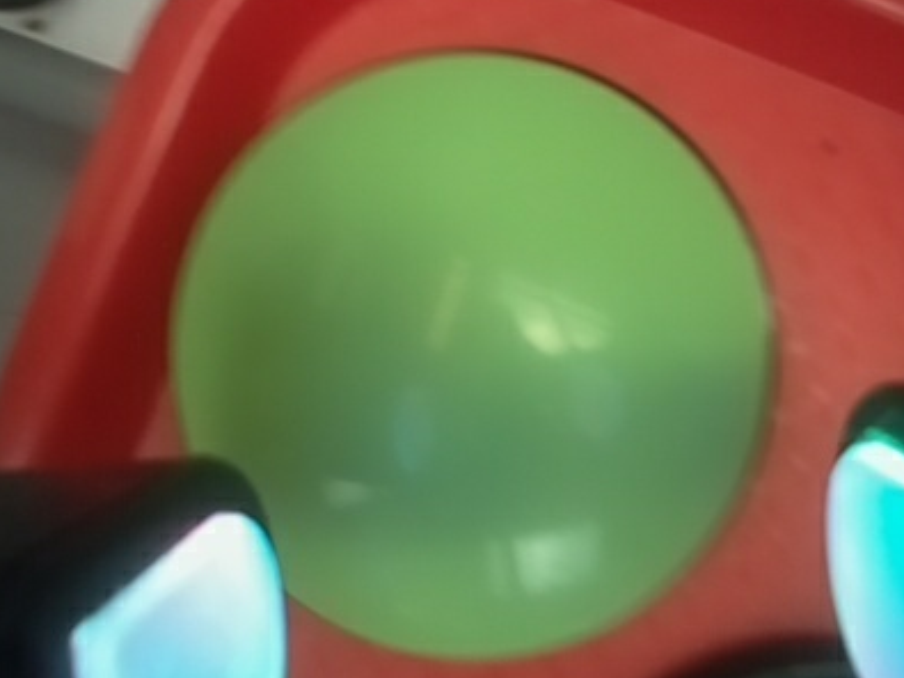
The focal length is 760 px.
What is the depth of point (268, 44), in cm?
11.7
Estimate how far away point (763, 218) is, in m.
0.125
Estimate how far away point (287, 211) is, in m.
0.087
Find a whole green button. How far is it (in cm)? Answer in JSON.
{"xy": [477, 349], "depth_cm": 8.5}
